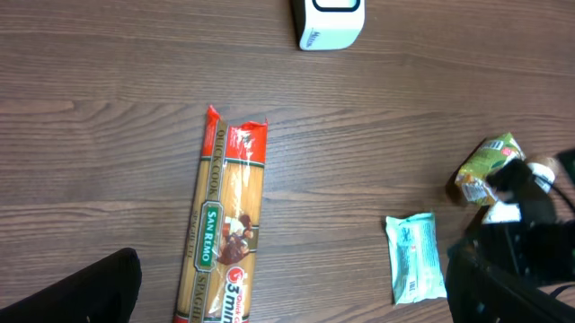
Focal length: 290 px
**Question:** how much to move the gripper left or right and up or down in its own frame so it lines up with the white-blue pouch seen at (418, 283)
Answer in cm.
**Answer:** To line the gripper up with the white-blue pouch seen at (418, 283) in its own frame, it should move 18.9cm right and 27.4cm down.

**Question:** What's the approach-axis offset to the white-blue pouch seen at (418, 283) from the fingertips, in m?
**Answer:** The remaining forward travel before the fingers are even with the white-blue pouch seen at (418, 283) is 0.232m.

